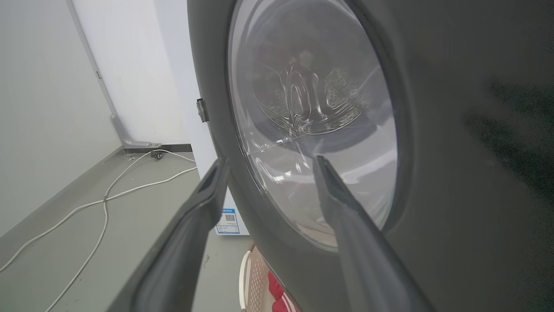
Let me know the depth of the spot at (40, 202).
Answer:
751 mm
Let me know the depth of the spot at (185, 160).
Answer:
1145 mm
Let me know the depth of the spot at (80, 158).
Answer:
921 mm
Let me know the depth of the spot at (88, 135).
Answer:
963 mm
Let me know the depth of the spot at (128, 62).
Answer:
980 mm
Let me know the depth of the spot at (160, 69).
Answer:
990 mm
